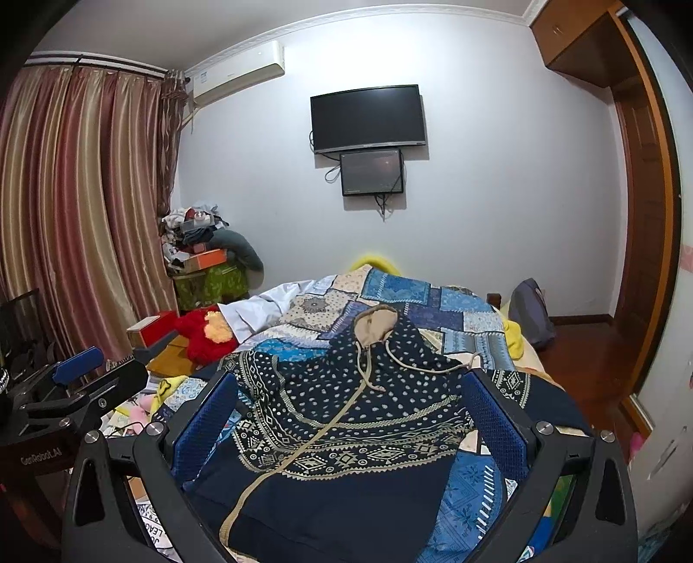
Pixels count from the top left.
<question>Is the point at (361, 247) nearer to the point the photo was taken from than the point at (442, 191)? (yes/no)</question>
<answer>No</answer>
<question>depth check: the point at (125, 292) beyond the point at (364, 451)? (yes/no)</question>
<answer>Yes</answer>
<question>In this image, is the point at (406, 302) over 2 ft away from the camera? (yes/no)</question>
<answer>Yes</answer>
